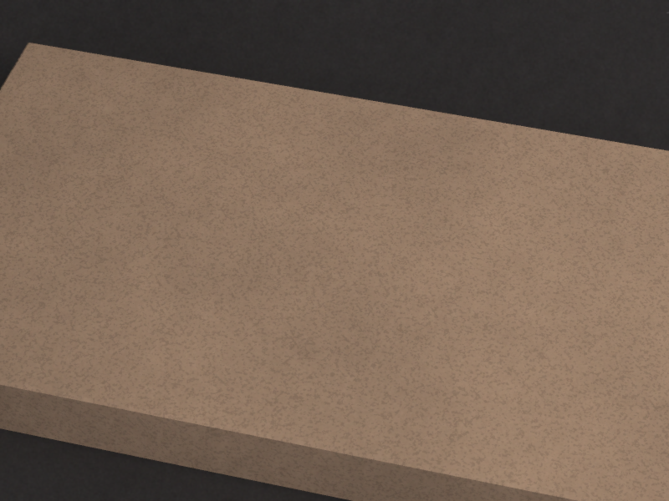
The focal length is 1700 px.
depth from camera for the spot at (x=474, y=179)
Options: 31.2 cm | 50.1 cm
50.1 cm
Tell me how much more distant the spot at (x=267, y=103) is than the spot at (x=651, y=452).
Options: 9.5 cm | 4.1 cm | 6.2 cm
9.5 cm
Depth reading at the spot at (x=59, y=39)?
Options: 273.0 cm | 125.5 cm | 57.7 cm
57.7 cm
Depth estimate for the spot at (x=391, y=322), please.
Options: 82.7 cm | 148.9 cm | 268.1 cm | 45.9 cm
45.9 cm
